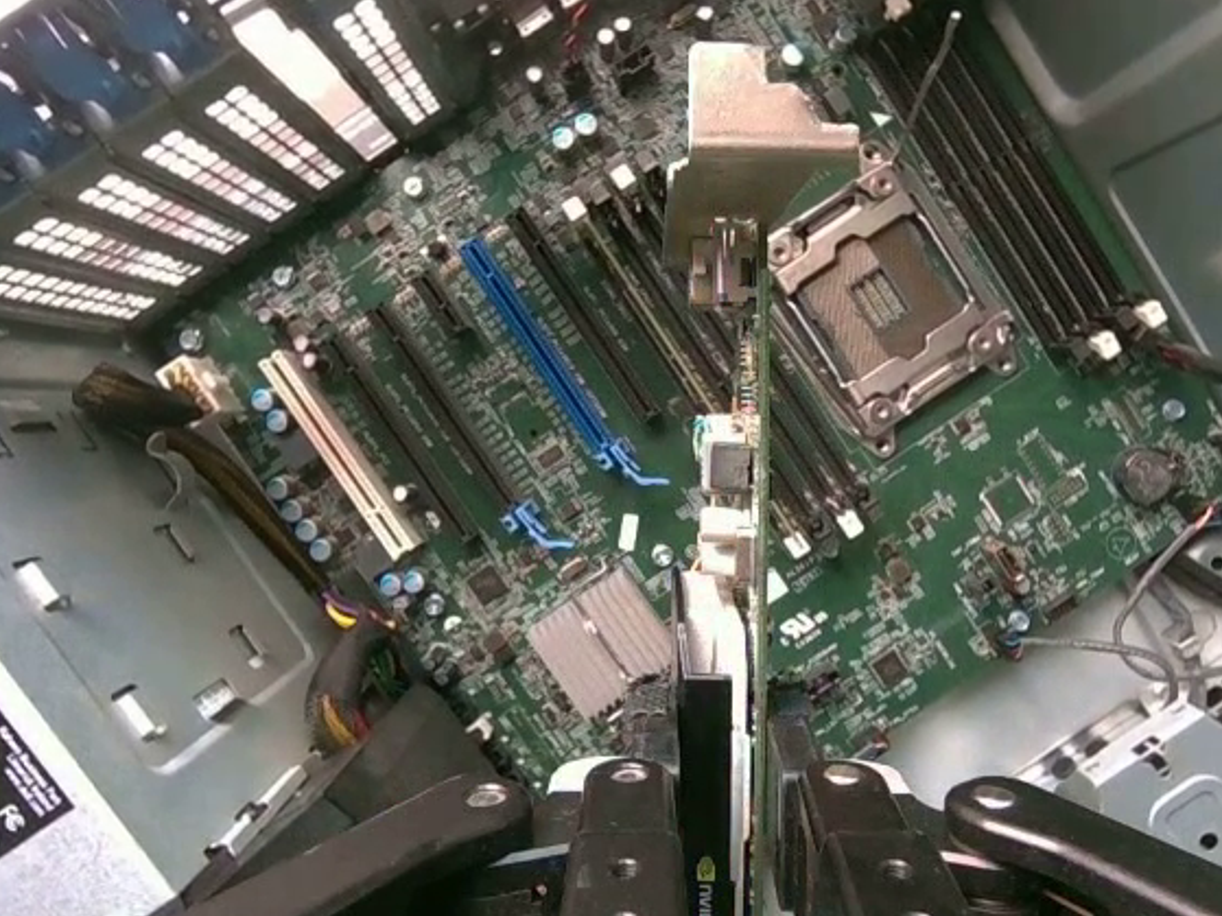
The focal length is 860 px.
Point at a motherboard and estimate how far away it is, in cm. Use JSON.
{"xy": [468, 379], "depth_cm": 32.1}
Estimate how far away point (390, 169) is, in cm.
31.6
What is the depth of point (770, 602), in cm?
33.4
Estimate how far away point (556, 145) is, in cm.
31.2
